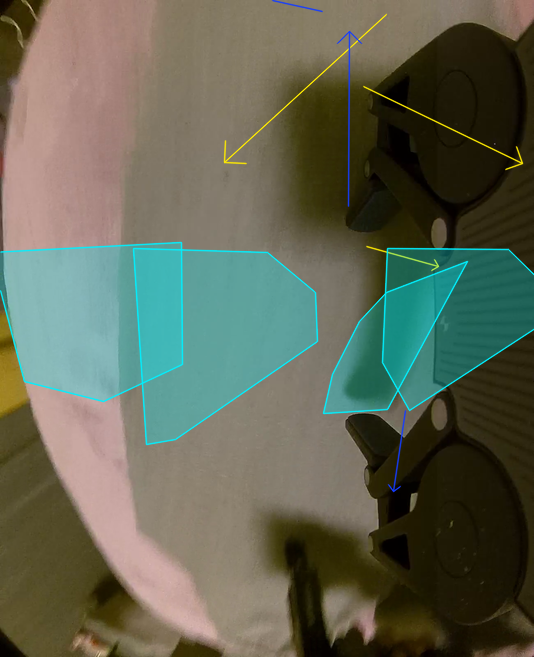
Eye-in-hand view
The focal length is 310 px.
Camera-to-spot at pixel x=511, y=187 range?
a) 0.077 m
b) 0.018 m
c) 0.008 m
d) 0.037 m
d
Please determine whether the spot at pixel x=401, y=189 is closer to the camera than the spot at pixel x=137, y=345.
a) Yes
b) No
a
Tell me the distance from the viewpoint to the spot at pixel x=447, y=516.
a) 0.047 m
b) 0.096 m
a
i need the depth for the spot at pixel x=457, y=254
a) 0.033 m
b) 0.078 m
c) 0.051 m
c
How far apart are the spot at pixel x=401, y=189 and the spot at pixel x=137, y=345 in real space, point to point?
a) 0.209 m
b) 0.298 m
a
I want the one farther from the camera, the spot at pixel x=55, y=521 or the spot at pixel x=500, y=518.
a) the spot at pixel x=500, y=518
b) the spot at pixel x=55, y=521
b
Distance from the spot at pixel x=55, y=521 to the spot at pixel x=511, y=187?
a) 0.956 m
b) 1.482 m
b
